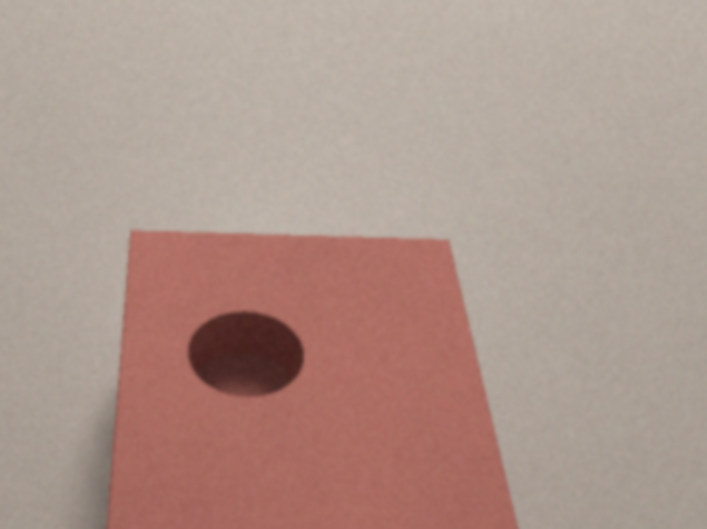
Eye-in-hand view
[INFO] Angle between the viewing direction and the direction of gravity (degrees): 48
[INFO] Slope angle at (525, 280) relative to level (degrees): 0
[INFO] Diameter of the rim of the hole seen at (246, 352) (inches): 0.9
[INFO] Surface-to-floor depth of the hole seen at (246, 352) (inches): 0.5
